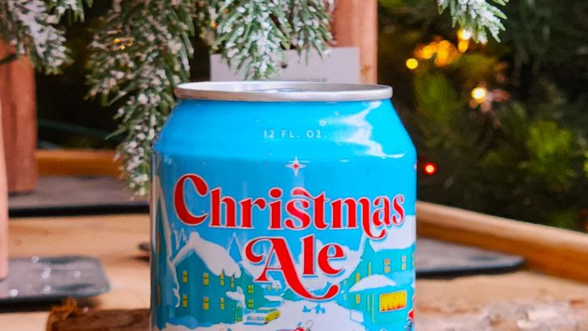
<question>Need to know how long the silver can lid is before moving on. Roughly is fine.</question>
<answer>5 centimetres</answer>
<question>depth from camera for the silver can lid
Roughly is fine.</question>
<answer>44 centimetres</answer>
